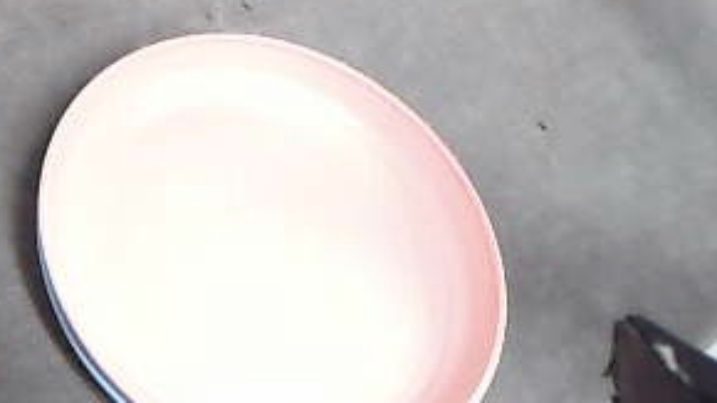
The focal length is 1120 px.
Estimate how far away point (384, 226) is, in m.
0.512
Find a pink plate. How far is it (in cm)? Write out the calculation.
Pixel: (268, 248)
Endpoints: (60, 121), (477, 399)
Size in the image = sqrt((477 - 60)**2 + (399 - 121)**2) = 501 px
True size ~ 20.3 cm
Depth = focal length * true size / size in the image = 1120 * 20.3 / 501 = 45.4 cm
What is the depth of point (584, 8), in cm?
64.6
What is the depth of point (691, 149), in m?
0.606
